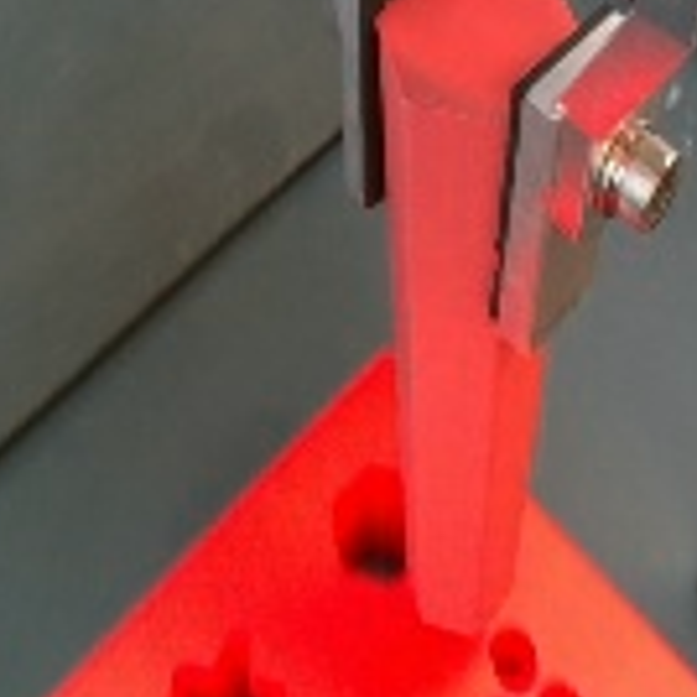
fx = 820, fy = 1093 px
Input: Compared with the spot at pixel 683,377, is the spot at pixel 361,117 closer to the camera? (yes/no)
Output: yes
Input: Quick one: the spot at pixel 434,247 nearer the lens than the spot at pixel 631,340? (yes/no)
Output: yes
Input: Camera distance of the spot at pixel 340,174?
Output: 43.7 cm
Input: Between the spot at pixel 340,174 and the spot at pixel 434,247, what's the distance?
Output: 30.1 cm
